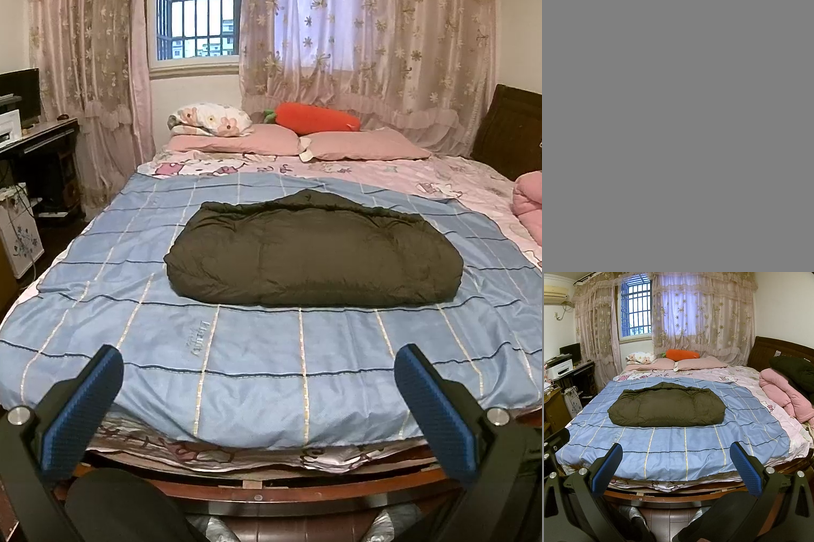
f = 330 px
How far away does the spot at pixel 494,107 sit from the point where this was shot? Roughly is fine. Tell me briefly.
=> Maybe 166 cm.
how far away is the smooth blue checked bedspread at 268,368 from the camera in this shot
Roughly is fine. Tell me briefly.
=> Approximately 51 cm.
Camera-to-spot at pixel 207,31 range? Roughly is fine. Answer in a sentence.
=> The camera is 163 cm from the spot at pixel 207,31.
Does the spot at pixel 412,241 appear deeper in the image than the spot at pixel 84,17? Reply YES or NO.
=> NO
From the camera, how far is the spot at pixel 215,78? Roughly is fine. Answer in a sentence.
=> Its depth is about 171 cm.
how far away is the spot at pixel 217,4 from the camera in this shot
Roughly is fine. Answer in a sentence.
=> It's 154 cm away.
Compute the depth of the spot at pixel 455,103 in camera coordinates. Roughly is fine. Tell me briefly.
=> Somewhere near 171 cm.
